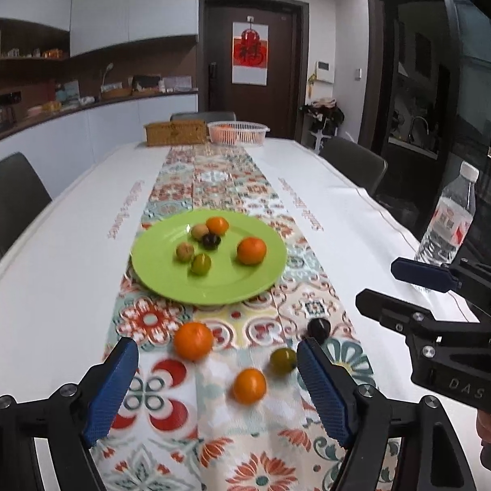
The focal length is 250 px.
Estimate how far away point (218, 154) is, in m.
0.81
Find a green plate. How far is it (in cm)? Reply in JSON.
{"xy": [176, 279], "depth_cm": 31.8}
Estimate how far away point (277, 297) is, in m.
0.31
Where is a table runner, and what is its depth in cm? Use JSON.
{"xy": [241, 437], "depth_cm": 18.2}
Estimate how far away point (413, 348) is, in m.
0.09
